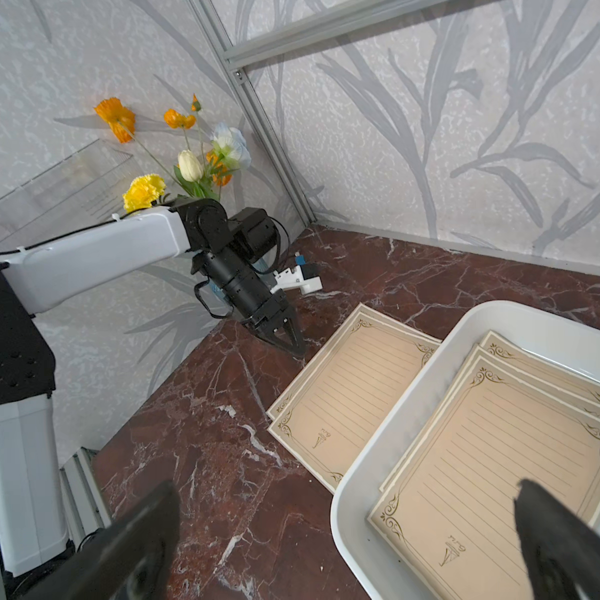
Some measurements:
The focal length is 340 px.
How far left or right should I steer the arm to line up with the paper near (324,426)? 3.6 centimeters left
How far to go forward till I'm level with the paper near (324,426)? about 32.6 centimeters
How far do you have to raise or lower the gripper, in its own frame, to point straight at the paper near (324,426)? 30.7 centimeters down
